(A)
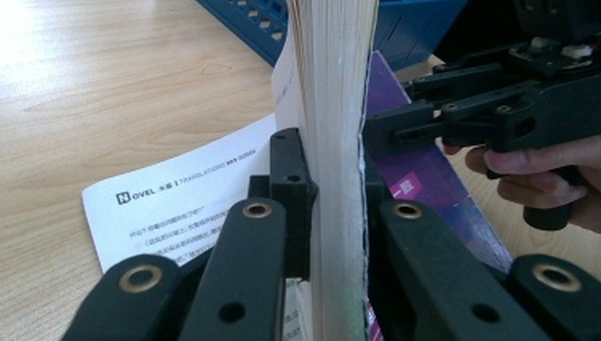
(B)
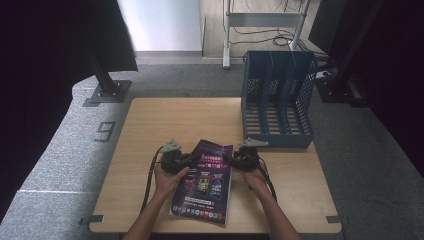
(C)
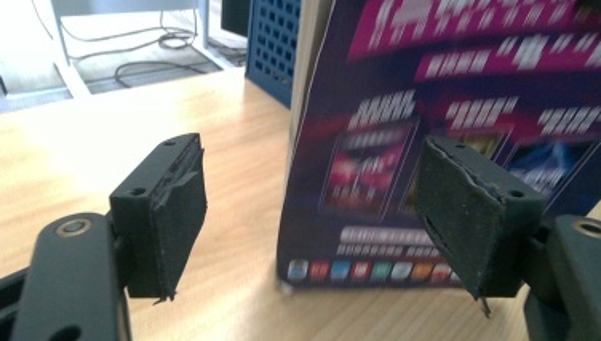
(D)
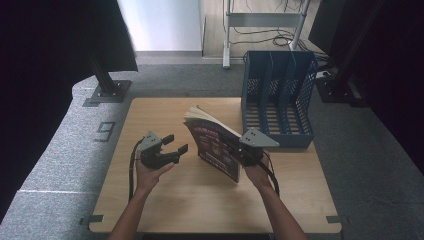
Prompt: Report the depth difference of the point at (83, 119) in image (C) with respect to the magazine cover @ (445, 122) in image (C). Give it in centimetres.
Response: 20.1

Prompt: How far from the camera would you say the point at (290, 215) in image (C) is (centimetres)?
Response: 20.3

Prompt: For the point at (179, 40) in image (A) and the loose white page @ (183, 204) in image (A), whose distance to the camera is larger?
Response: point at (179, 40) in image (A)

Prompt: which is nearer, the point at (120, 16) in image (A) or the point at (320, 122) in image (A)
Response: point at (320, 122) in image (A)

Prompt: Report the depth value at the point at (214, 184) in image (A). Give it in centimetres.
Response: 21.1

